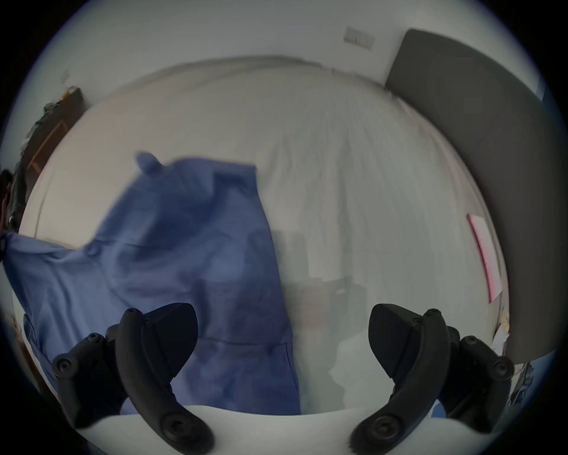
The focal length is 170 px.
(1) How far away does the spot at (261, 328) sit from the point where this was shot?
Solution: ~11.4 cm
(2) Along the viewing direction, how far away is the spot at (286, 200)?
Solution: ~17.1 cm
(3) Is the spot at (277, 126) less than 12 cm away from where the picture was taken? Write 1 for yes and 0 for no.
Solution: 0
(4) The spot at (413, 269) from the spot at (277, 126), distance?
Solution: ~27.3 cm
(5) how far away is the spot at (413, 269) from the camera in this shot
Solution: ~15.6 cm
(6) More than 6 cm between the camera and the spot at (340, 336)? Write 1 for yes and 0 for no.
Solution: 1
